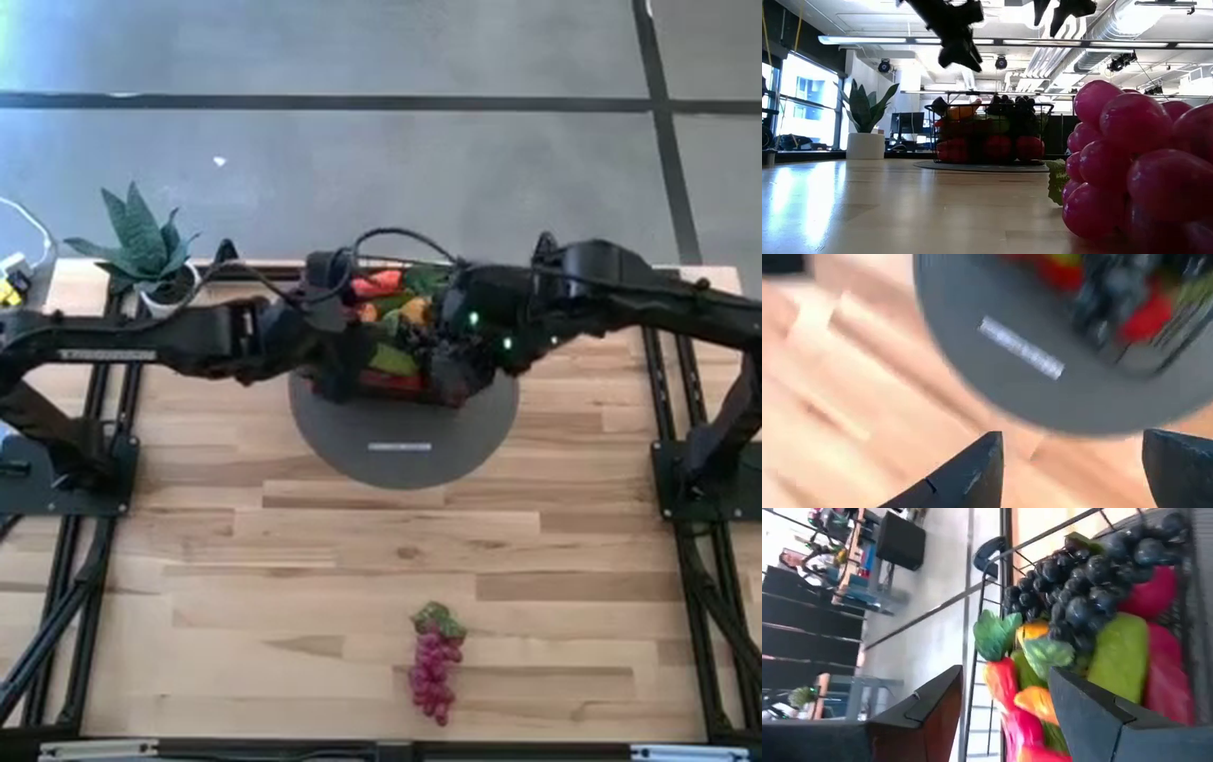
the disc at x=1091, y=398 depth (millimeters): 376
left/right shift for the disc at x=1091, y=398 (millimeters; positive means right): 40
